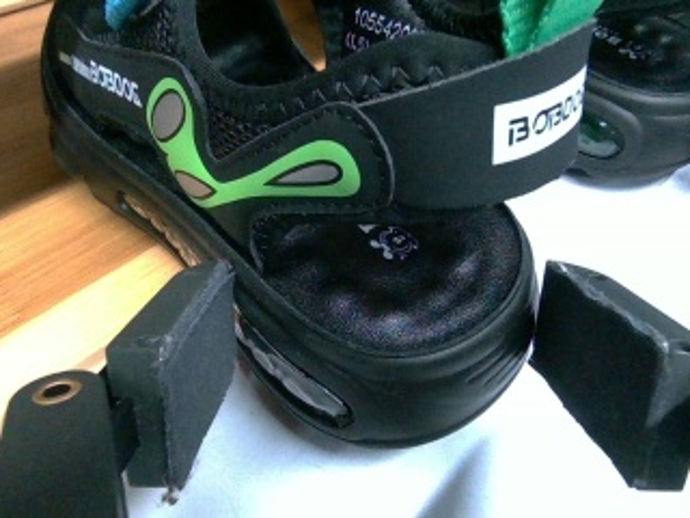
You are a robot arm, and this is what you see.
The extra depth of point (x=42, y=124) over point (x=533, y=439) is 6.3 centimeters.
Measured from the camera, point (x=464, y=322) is 8.0 centimeters away.
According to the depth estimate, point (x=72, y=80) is 11.1 centimeters from the camera.
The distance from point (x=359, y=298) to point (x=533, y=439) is 6.5 centimeters.
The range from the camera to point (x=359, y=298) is 8.4 centimeters.
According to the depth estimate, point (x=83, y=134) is 11.4 centimeters from the camera.
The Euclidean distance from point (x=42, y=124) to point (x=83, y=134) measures 8.5 centimeters.
